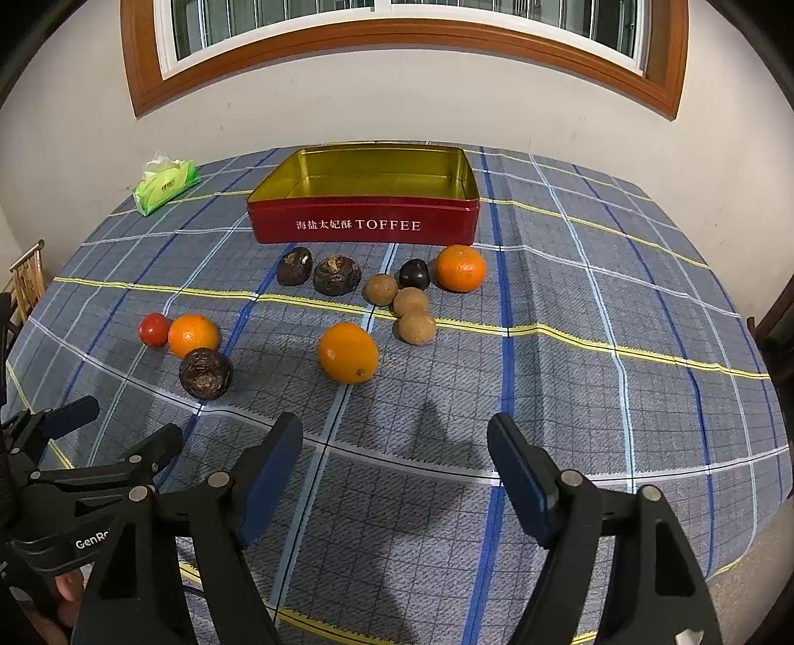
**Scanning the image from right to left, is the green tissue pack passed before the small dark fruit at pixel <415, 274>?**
no

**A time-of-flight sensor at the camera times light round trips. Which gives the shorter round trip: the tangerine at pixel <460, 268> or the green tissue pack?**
the tangerine

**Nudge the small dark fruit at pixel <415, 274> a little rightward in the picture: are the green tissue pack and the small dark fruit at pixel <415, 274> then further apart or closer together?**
further apart

